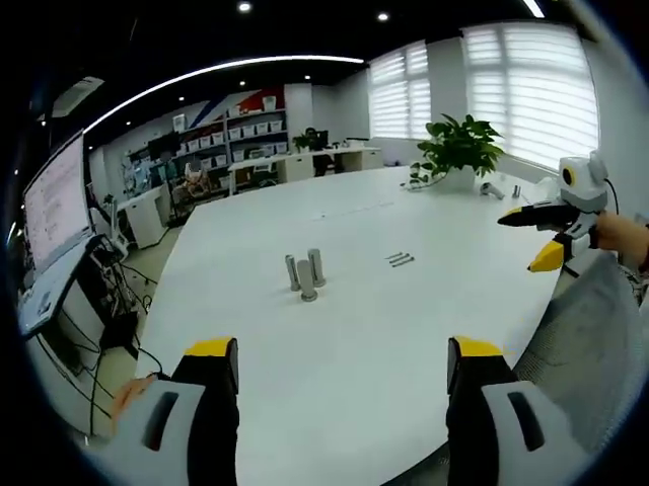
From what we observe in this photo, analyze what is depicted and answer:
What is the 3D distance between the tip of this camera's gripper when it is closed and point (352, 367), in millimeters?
133

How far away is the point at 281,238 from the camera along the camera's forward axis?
1.718ft

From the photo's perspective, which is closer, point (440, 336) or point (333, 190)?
point (440, 336)

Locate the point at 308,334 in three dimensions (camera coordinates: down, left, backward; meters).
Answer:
(0.117, 0.040, -0.266)

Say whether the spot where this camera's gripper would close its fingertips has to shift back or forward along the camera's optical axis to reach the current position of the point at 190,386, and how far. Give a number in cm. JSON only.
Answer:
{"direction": "back", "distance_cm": 6.2}

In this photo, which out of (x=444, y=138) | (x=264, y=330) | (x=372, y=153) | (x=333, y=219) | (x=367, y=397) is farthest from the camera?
(x=372, y=153)

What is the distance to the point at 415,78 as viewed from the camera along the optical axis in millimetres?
2515

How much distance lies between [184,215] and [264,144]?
2748 millimetres

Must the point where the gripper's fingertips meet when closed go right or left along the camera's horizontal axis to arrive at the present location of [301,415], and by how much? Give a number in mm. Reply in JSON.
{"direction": "left", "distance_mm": 42}

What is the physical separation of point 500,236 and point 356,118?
4.95 meters

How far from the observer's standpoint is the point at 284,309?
31.0 centimetres

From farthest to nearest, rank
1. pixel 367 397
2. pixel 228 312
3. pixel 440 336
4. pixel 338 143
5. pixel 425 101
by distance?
pixel 338 143, pixel 425 101, pixel 228 312, pixel 440 336, pixel 367 397

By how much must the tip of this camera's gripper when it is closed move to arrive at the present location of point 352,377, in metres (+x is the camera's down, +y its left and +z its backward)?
(0.088, -0.012, -0.092)

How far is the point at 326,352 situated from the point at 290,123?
18.928 ft

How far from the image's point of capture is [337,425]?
0.16 m

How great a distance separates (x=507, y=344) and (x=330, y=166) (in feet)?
14.71

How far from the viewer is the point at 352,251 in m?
0.45

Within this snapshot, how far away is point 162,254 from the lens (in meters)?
2.15

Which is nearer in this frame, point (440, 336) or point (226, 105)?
point (440, 336)

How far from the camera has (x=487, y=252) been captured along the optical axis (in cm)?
40.4

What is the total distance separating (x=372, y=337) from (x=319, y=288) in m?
0.13

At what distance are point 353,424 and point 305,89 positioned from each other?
247.82 inches

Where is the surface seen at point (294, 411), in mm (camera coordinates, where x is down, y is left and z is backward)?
(172, 46, -171)

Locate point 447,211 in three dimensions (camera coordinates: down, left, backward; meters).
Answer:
(-0.117, -0.355, -0.630)

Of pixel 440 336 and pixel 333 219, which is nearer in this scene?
pixel 440 336

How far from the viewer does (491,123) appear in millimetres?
1720

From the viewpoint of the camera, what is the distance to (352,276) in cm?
37.2
